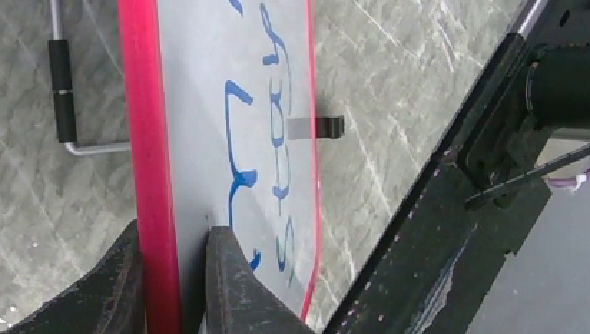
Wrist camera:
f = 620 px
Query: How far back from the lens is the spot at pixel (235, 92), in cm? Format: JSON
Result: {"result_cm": 17.3}
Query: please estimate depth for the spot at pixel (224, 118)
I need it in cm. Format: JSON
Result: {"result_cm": 16.0}
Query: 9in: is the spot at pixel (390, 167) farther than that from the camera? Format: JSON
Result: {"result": true}
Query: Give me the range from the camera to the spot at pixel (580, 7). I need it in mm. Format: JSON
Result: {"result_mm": 545}
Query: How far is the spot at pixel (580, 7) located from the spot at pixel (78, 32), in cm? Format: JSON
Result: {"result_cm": 42.2}
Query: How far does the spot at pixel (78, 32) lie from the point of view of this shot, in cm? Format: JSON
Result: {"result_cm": 31.5}
